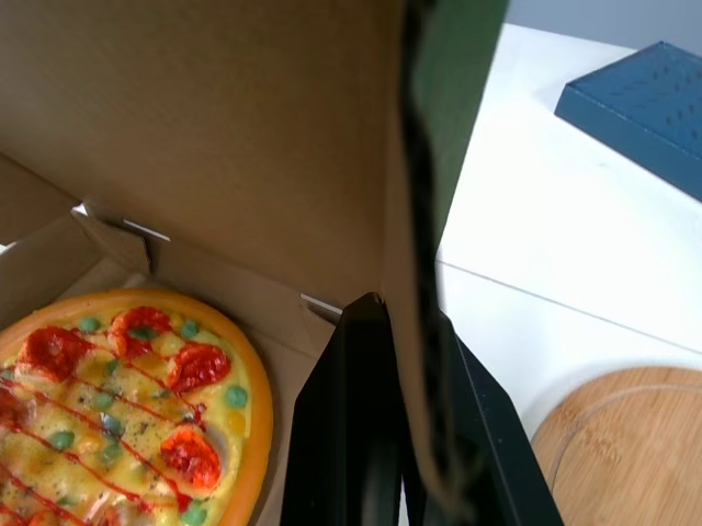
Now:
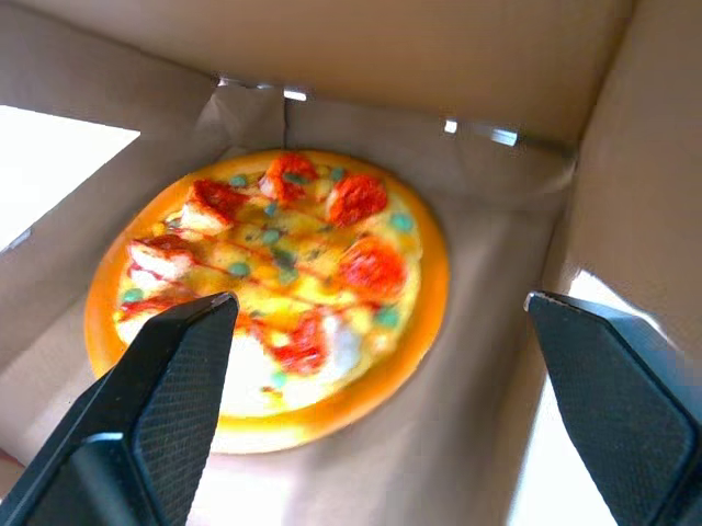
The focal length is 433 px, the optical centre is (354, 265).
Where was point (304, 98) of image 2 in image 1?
[168, 239]
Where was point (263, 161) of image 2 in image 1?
[119, 303]
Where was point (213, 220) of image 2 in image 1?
[47, 377]
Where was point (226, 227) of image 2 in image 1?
[60, 384]
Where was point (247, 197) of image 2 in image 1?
[91, 347]
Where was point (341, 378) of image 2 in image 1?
out of view
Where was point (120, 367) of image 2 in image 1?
on the gripper
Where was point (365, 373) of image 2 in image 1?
out of view
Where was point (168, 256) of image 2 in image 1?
out of view
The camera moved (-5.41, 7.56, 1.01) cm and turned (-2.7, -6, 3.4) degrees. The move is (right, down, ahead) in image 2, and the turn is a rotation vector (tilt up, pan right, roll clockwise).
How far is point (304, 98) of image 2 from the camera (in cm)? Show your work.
In image 1: (168, 239)
Lens distortion: small
Without the rotation = (168, 239) rotated by (2.7, 6, -3.4) degrees = (217, 229)
Parallax in y = 229 - 98 = 131 px
Pixels from centre = 229 - 265 = -36 px
Depth = (focal length × move down - pixels from centre × move ahead) / parallax = (433 × 7.56 - (-36) × 1.01) / 131 = (3273.48 - (-36.36)) / 131 = 3309.84 / 131 = 25.3 cm
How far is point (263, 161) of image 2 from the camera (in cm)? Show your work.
In image 1: (119, 303)
Lens distortion: small
Without the rotation = (119, 303) rotated by (2.7, 6, -3.4) degrees = (177, 293)
Parallax in y = 293 - 161 = 132 px
Pixels from centre = 293 - 265 = 28 px
Depth = (focal length × move down - pixels from centre × move ahead) / parallax = (433 × 7.56 - 28 × 1.01) / 132 = (3273.48 - 28.28) / 132 = 3245.2 / 132 = 24.6 cm
